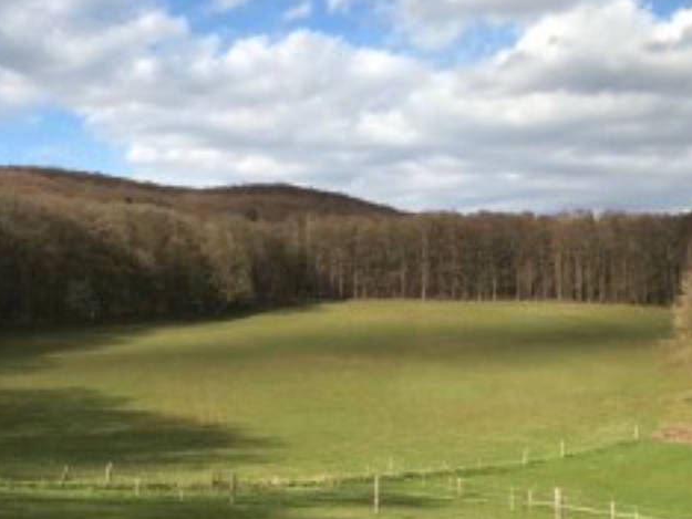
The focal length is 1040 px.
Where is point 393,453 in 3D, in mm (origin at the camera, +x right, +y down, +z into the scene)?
(2996, 12203, 64725)

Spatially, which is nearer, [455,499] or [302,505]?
[302,505]

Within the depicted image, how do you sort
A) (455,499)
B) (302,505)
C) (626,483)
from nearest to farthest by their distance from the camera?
1. (302,505)
2. (455,499)
3. (626,483)

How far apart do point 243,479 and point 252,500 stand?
40.1 feet

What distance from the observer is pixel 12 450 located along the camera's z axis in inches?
2472

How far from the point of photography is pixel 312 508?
117ft

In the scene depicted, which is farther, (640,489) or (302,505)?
(640,489)

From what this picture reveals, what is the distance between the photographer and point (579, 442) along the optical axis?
225 feet

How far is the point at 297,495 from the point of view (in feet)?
140

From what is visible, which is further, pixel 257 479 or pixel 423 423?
pixel 423 423

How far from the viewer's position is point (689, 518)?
4428cm

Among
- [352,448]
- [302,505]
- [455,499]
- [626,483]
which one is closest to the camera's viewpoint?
[302,505]

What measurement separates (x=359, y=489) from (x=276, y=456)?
15.6 m

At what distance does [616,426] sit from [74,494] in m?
46.0

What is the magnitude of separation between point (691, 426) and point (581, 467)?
54.4ft

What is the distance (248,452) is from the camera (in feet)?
211

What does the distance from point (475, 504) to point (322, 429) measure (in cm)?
3247

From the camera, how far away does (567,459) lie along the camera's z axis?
6059 cm

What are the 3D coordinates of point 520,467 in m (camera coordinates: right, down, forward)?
(10.11, 12.03, 59.09)

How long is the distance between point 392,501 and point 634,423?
38.5 metres

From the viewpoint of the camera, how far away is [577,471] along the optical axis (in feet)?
188

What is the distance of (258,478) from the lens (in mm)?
51214

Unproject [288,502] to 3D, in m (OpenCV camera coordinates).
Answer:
(-2.11, 8.93, 37.77)
